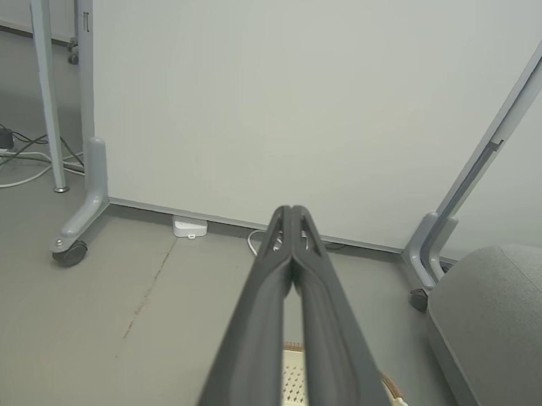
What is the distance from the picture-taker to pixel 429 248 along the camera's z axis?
886 mm

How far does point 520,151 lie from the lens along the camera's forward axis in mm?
700

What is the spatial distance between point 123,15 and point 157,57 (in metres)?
0.10

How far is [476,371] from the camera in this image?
0.47m

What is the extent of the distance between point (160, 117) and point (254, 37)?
0.938 feet

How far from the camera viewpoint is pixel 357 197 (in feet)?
2.58

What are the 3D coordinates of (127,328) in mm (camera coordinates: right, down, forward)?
(-288, 254, 585)

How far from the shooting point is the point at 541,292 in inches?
16.51

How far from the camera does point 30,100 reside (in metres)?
1.42

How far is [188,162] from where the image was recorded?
734 millimetres

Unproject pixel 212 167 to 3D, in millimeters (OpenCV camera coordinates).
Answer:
(-151, -94, 742)

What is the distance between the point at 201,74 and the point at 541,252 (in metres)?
0.83

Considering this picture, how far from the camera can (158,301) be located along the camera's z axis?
649mm

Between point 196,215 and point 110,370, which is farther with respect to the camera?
point 196,215

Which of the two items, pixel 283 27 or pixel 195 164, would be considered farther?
pixel 195 164

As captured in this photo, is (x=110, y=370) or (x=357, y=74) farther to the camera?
(x=357, y=74)

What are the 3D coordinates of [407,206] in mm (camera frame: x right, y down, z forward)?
(418, 10, 803)

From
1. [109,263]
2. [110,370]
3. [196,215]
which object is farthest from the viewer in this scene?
[196,215]

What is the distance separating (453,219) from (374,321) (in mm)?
419

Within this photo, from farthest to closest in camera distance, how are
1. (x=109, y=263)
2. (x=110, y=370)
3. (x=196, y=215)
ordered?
(x=196, y=215)
(x=109, y=263)
(x=110, y=370)

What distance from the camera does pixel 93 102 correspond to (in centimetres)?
65.8

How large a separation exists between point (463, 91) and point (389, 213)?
0.39m

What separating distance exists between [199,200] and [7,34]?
2940 mm
